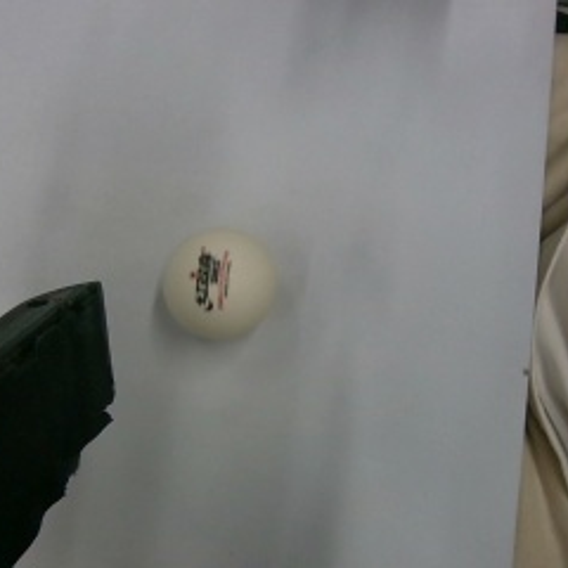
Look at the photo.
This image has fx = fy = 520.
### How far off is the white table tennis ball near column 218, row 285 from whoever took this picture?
0.169 m

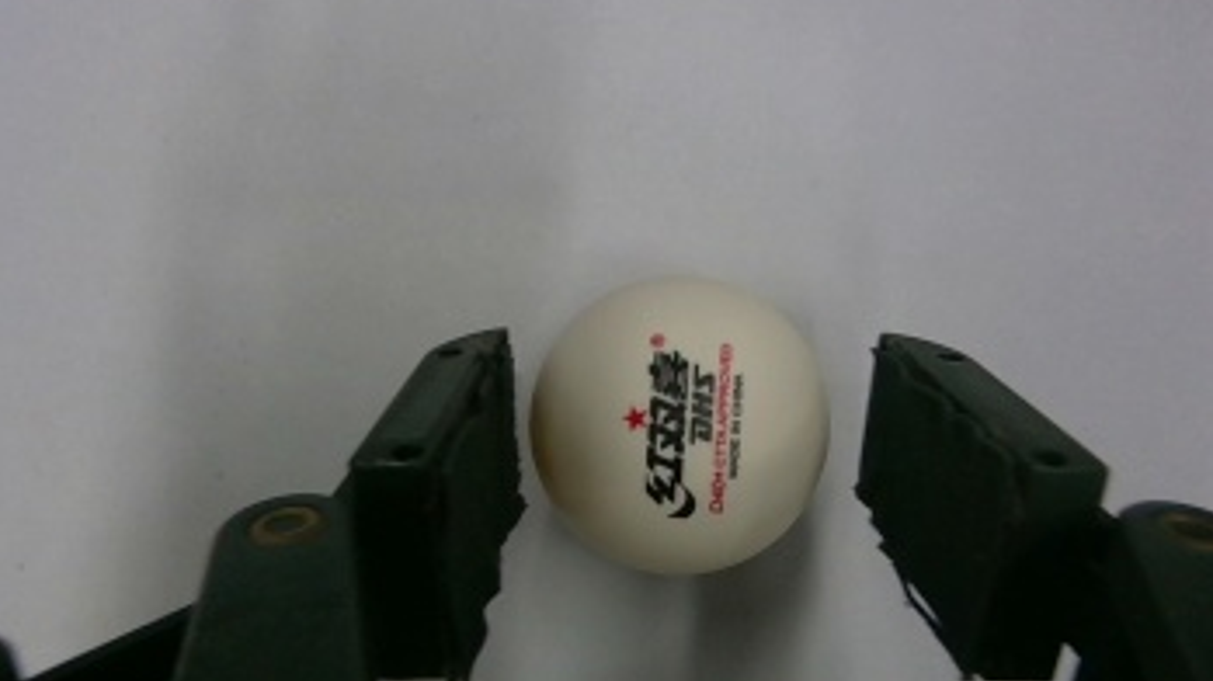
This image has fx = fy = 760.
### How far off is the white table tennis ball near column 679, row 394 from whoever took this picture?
0.077 m

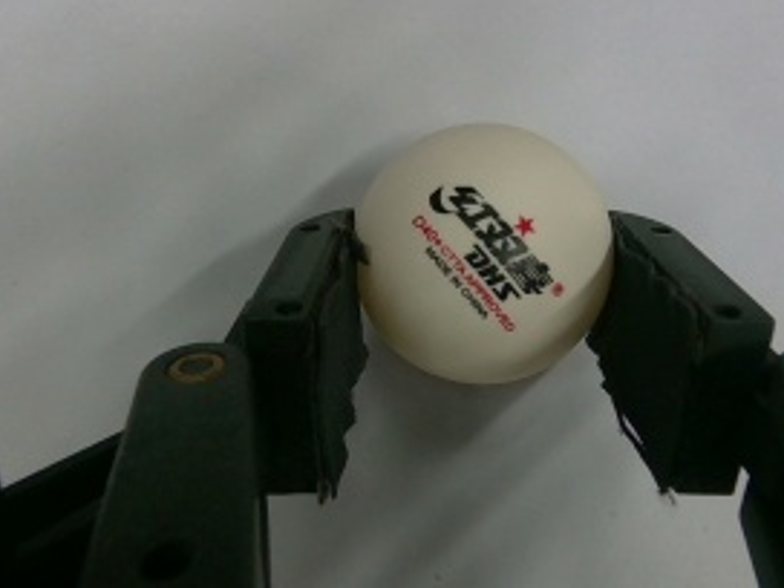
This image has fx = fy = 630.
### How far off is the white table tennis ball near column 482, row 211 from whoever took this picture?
0.072 m

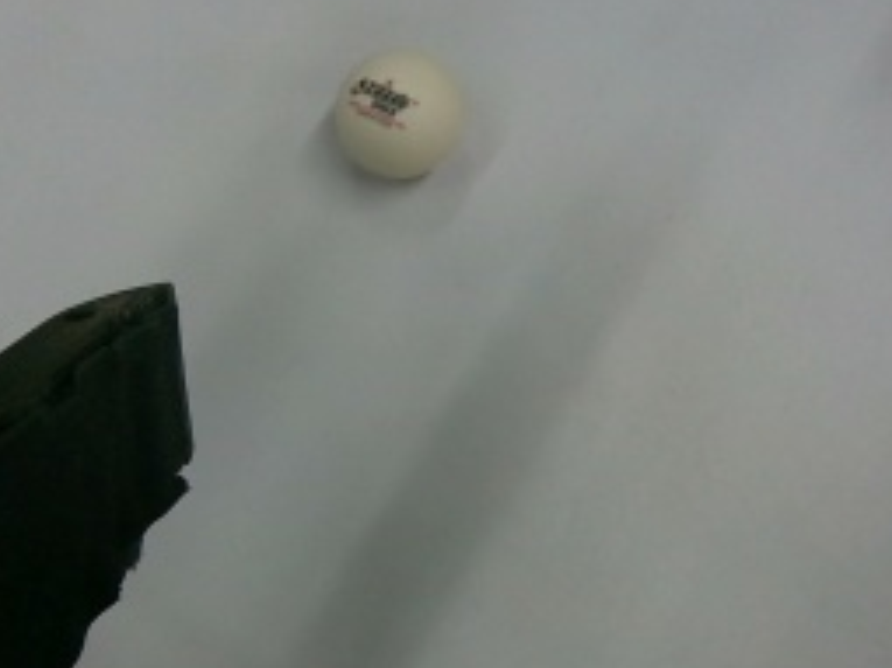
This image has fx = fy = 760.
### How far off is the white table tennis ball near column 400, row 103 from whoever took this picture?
0.223 m

